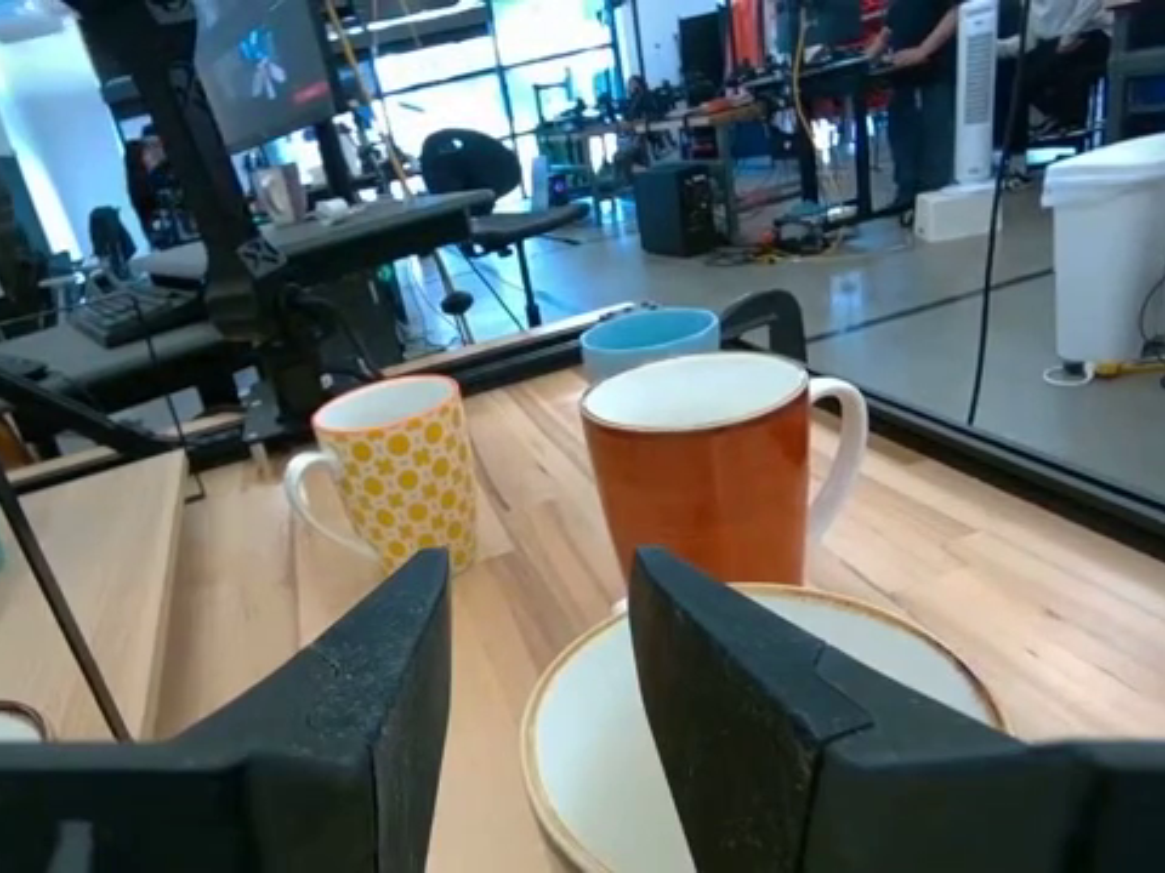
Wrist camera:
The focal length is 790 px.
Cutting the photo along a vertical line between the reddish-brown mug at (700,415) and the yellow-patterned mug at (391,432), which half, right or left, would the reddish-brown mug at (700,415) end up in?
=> right
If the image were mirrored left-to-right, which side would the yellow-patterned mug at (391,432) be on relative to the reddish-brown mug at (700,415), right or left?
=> right
